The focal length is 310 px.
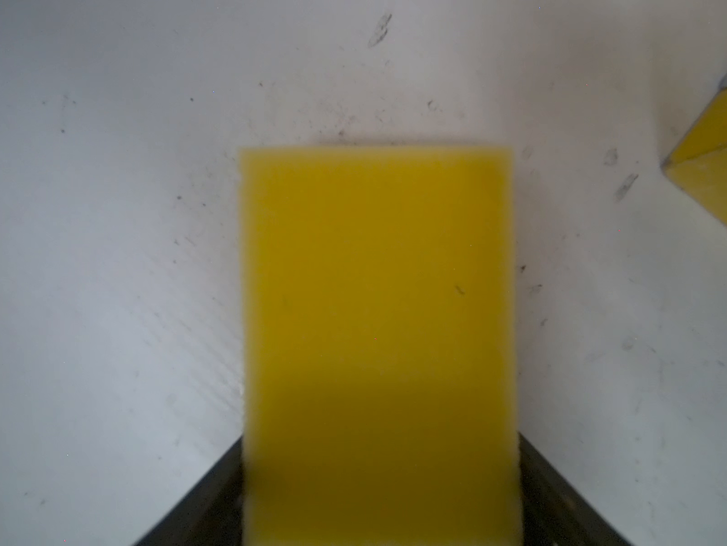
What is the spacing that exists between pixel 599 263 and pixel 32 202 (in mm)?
197

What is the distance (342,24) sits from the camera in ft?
0.34

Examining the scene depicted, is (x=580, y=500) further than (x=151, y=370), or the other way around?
(x=151, y=370)

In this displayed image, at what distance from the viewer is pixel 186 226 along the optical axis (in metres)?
0.11

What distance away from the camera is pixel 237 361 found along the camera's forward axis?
10.9cm

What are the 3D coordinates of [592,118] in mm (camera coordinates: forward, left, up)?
(99, -78, 49)

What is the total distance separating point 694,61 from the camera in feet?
0.31

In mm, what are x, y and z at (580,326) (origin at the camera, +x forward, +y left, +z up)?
(102, -75, -17)

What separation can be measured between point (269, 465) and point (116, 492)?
7.6 cm

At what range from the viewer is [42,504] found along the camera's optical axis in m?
0.11

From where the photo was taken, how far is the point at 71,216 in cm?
11.1

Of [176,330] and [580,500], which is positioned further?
[176,330]

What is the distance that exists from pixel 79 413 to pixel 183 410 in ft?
0.12

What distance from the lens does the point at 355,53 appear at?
10.4 cm

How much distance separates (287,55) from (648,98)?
12.3 centimetres

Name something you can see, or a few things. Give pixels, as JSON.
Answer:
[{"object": "yellow sponge", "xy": [378, 292]}]

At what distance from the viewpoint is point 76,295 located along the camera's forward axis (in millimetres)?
111
